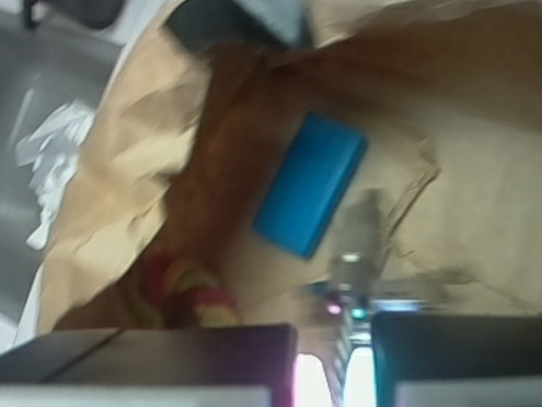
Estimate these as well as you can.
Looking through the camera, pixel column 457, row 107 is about eight inches away.
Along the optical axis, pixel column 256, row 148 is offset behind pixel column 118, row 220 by four inches.
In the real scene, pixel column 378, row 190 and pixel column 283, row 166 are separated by two inches, point to point.
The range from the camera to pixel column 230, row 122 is nine inches.
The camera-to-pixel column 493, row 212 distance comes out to eight inches.
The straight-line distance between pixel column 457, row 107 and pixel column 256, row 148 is four inches.
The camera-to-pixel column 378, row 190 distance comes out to nine inches.
